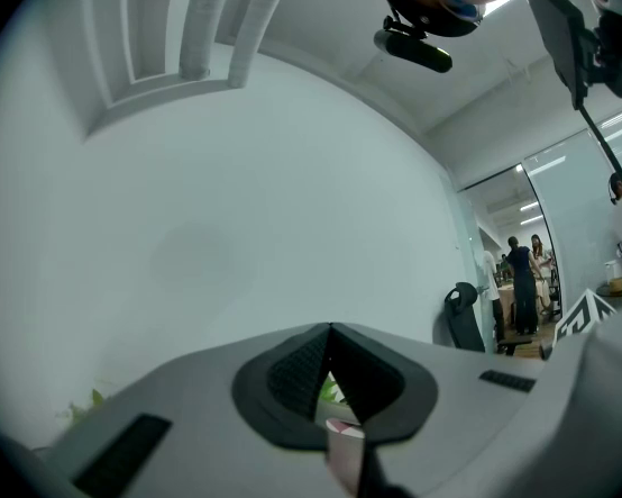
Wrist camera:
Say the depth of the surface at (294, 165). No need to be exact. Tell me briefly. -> Depth: 576 millimetres.
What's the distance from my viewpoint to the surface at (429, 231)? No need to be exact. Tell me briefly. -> It's 966 millimetres away.
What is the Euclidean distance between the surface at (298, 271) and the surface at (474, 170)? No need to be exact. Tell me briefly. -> Somewhere around 2463 millimetres.
